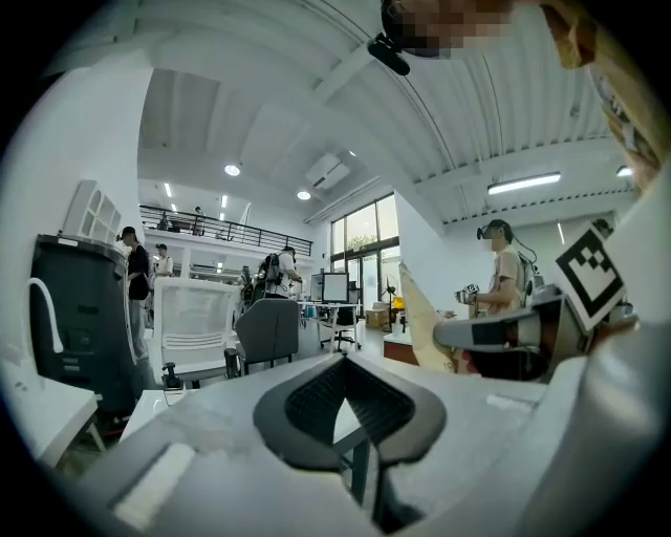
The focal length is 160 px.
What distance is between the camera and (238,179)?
15.740ft

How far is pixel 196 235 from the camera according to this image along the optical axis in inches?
175.91

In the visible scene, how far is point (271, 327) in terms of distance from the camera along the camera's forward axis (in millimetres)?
888

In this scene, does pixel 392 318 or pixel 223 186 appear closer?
pixel 392 318

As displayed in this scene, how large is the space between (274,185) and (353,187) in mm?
3151

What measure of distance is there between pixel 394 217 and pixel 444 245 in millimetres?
1763

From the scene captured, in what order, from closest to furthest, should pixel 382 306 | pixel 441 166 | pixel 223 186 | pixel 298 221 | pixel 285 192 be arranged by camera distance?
1. pixel 441 166
2. pixel 382 306
3. pixel 223 186
4. pixel 285 192
5. pixel 298 221

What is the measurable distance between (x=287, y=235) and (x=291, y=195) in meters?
1.745

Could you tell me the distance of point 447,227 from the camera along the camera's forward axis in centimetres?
328.1

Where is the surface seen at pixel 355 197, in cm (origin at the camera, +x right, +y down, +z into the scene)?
(64.8, -257.5, 519.0)

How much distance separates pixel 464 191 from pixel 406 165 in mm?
1291

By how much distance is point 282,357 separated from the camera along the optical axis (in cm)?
95.3

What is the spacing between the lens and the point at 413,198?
218.3 centimetres

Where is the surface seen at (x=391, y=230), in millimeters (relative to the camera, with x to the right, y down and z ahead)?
(1650, -1250, 4573)

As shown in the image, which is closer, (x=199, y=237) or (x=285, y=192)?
(x=199, y=237)

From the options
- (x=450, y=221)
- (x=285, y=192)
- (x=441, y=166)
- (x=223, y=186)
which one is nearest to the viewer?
(x=441, y=166)

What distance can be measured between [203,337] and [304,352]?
5.518 feet

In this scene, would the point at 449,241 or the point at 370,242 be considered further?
the point at 370,242

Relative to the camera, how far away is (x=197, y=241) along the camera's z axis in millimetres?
4268

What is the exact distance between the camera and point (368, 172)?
4.525m

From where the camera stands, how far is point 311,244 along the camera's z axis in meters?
6.949

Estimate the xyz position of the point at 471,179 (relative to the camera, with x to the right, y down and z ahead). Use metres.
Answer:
(1.805, -1.235, 1.565)

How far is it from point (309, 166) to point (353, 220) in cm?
249.3
